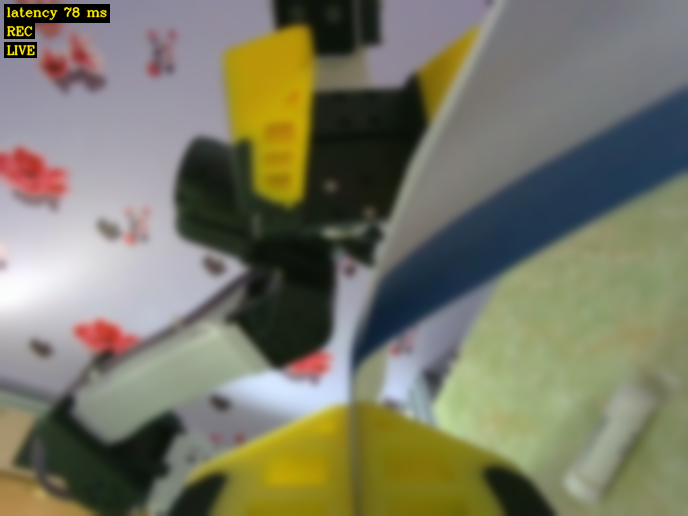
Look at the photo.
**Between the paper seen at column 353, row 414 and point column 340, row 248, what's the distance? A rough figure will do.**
19 centimetres

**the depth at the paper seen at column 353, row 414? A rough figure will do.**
8 centimetres

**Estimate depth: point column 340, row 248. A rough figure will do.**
27 centimetres

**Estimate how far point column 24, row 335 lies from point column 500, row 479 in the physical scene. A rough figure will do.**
90 centimetres

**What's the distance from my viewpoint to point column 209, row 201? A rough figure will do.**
26 centimetres

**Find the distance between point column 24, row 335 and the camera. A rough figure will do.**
73 centimetres

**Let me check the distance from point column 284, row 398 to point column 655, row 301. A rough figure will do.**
62 centimetres

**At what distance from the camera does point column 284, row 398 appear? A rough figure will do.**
78 centimetres

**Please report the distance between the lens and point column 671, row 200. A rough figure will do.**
36 centimetres

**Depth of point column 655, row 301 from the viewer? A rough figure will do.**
34 centimetres

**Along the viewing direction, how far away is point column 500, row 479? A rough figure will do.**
6 centimetres

